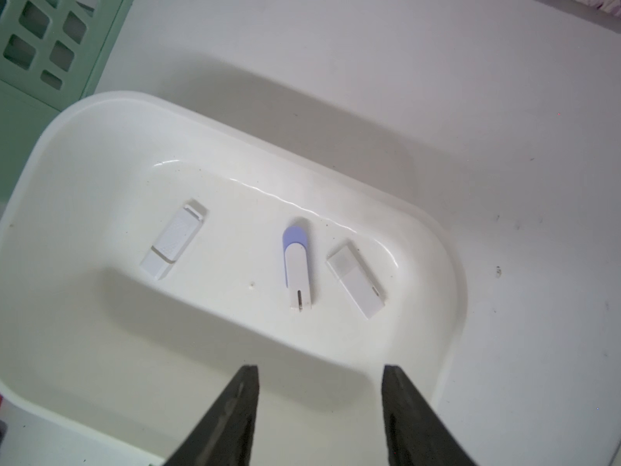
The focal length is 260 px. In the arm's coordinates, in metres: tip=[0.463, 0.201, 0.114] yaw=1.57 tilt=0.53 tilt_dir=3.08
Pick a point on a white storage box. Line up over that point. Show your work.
White storage box: at (21, 225)
Going straight down, the gripper lands at: (308, 313)
Error right in the image ≈ -0.169 m
Error up in the image ≈ 0.057 m
Image right, in the arm's axes = (cos(yaw), sin(yaw)) = (cos(1.57), sin(1.57)) = (0.001, 1.000)
Image up, in the arm's axes = (-sin(yaw), cos(yaw)) = (-1.000, 0.001)
Move = error right × image right + error up × image up = -0.169 × (0.001, 1.000) + 0.057 × (-1.000, 0.001) = (-0.057, -0.169) m
New position = tip + move = (0.463, 0.201) + (-0.057, -0.169) = (0.406, 0.032) m
Length of the move = √((-0.057)² + (-0.169)²) = 0.178 m
Already lined up (within 0.02 m)? 0.178 ≥ 0.02, so no
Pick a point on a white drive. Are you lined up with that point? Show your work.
White drive: at (173, 242)
Going straight down, the gripper lands at: (308, 313)
Error right in the image ≈ -0.103 m
Error up in the image ≈ 0.050 m
Image right, in the arm's axes = (cos(yaw), sin(yaw)) = (cos(1.57), sin(1.57)) = (0.001, 1.000)
Image up, in the arm's axes = (-sin(yaw), cos(yaw)) = (-1.000, 0.001)
Move = error right × image right + error up × image up = -0.103 × (0.001, 1.000) + 0.050 × (-1.000, 0.001) = (-0.050, -0.103) m
New position = tip + move = (0.463, 0.201) + (-0.050, -0.103) = (0.413, 0.098) m
Length of the move = √((-0.050)² + (-0.103)²) = 0.114 m
Lined up (within 0.02 m)? 0.114 ≥ 0.02, so no
